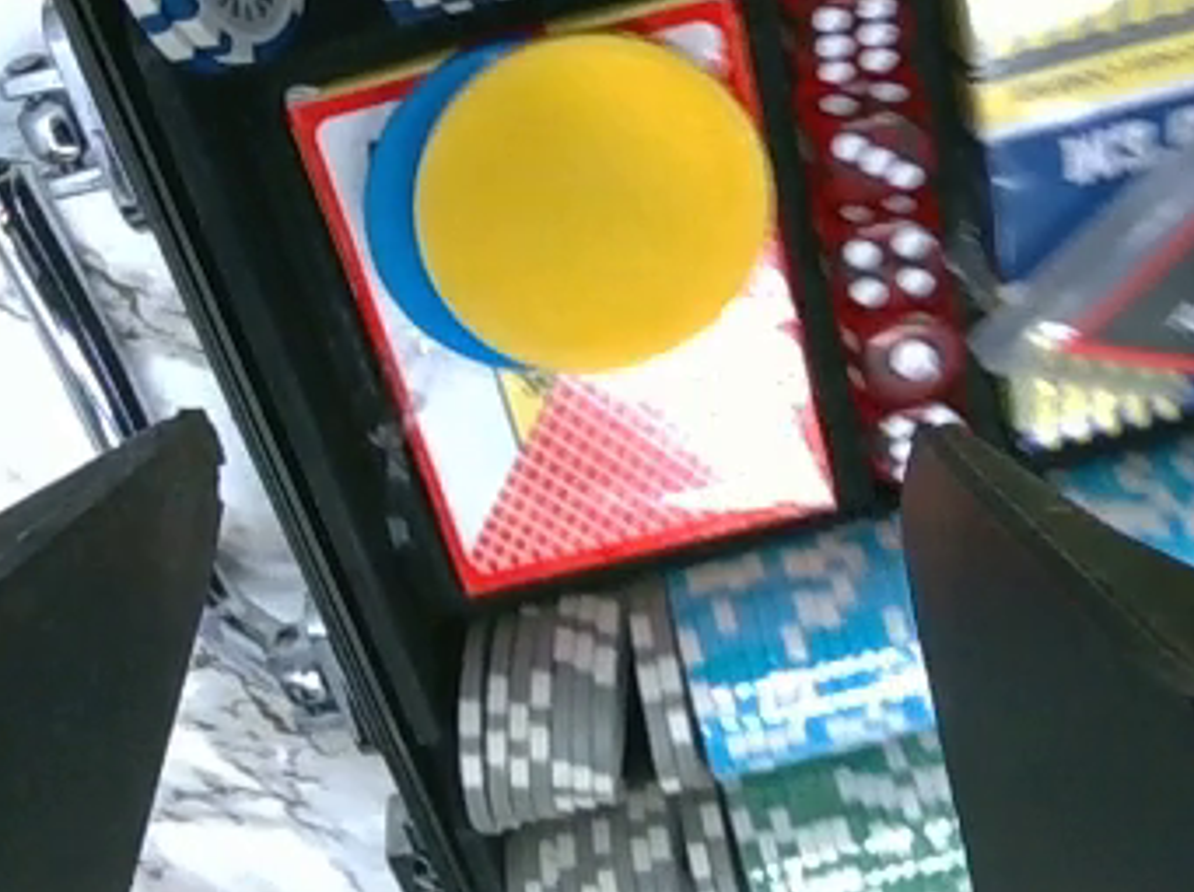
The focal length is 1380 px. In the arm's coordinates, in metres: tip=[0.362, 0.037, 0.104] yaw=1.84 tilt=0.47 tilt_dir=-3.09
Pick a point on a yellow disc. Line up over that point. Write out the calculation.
Yellow disc: at (597, 180)
Going straight down, the gripper lands at: (535, 281)
Gap right in the image: about 0.009 m
Gap up in the image: about 0.015 m
Image right, in the arm's axes = (cos(yaw), sin(yaw)) = (cos(1.84), sin(1.84)) = (-0.266, 0.964)
Image up, in the arm's axes = (-sin(yaw), cos(yaw)) = (-0.964, -0.266)
Move = gap right * image right + gap up * image up = 0.009 * (-0.266, 0.964) + 0.015 * (-0.964, -0.266) = (-0.017, 0.005) m
New position = tip + move = (0.362, 0.037) + (-0.017, 0.005) = (0.345, 0.042) m
Distance to move = sqrt((-0.017)^2 + 0.005^2) = 0.018 m
Already lined up (within 0.02 m)? 0.018 < 0.02, so yes
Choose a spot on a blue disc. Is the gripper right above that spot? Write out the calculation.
Blue disc: at (386, 197)
Going straight down, the gripper lands at: (535, 281)
Gap right in the image: about -0.020 m
Gap up in the image: about 0.011 m
Image right, in the arm's axes = (cos(yaw), sin(yaw)) = (cos(1.84), sin(1.84)) = (-0.266, 0.964)
Image up, in the arm's axes = (-sin(yaw), cos(yaw)) = (-0.964, -0.266)
Move = gap right * image right + gap up * image up = -0.020 * (-0.266, 0.964) + 0.011 * (-0.964, -0.266) = (-0.005, -0.022) m
New position = tip + move = (0.362, 0.037) + (-0.005, -0.022) = (0.357, 0.015) m
Distance to move = sqrt((-0.005)^2 + (-0.022)^2) = 0.023 m
Lined up (within 0.02 m)? 0.023 >= 0.02, so no
